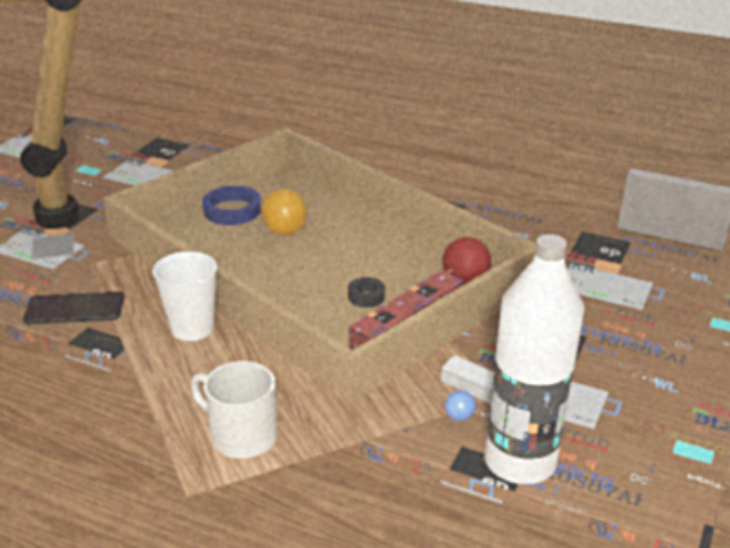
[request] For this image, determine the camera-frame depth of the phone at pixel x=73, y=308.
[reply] 140 centimetres.
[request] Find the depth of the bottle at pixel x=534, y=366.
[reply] 101 centimetres.
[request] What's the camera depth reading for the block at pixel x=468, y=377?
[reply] 123 centimetres.
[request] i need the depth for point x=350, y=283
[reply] 143 centimetres.
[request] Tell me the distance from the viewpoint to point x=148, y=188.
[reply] 159 centimetres.
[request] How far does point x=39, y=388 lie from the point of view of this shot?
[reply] 268 centimetres.
